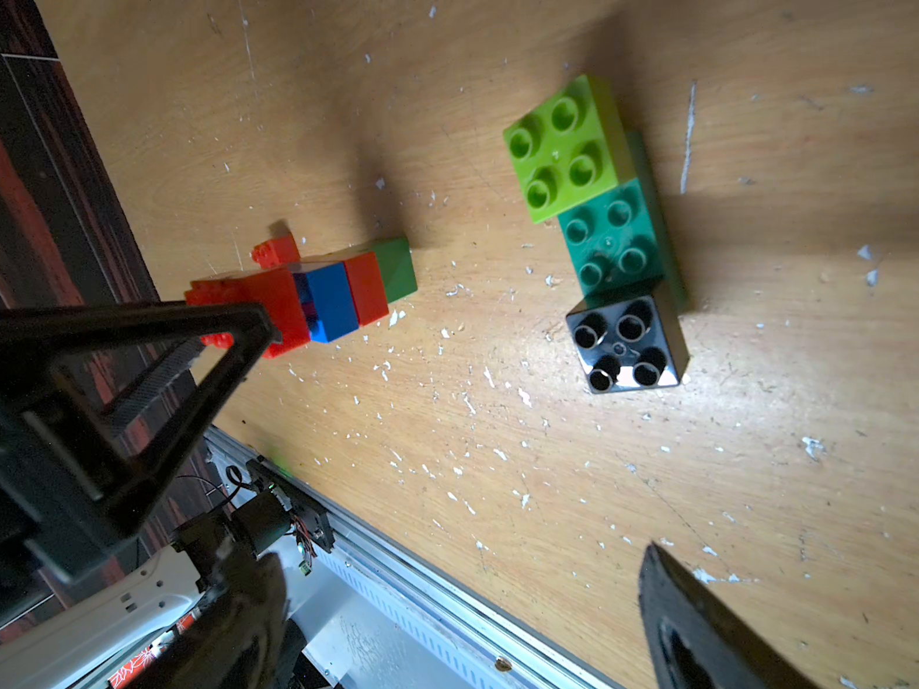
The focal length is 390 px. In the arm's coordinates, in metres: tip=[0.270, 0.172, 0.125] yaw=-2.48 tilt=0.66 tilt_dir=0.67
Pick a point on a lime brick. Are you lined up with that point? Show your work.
Lime brick: pixel (568, 152)
Where the gripper would land if it went straight down: (616, 366)
Gap right in the picture ~ -0.017 m
Gap up in the picture ~ 0.084 m
Picture right, in the arm's axes = (cos(yaw), sin(yaw)) = (cos(-2.48), sin(-2.48)) = (-0.789, -0.614)
Picture up, in the arm's axes = (-sin(yaw), cos(yaw)) = (0.614, -0.789)
Move = gap right * picture right + gap up * picture up = -0.017 * (-0.789, -0.614) + 0.084 * (0.614, -0.789) = (0.065, -0.056) m
Target = tip + move = (0.270, 0.172) + (0.065, -0.056) = (0.335, 0.116) m
Distance to move = sqrt(0.065**2 + (-0.056)**2) = 0.086 m
Lined up (within 0.02 m)? 0.086 >= 0.02, so no
